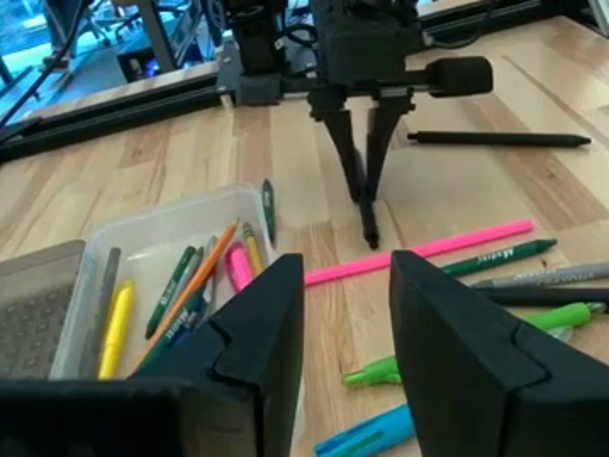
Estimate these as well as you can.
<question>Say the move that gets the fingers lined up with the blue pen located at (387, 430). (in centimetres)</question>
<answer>right: 3.0cm, down: 13.7cm</answer>
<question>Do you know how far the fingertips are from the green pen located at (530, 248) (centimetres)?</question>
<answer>26.4cm</answer>
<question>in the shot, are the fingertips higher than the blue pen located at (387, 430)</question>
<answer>yes</answer>
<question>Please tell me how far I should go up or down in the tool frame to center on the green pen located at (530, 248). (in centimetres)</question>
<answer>down: 9.7cm</answer>
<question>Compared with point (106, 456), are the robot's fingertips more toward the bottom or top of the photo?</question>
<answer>top</answer>
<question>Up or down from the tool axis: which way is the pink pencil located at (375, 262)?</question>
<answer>down</answer>
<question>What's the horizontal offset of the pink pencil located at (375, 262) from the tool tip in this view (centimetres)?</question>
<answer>right: 4.0cm</answer>
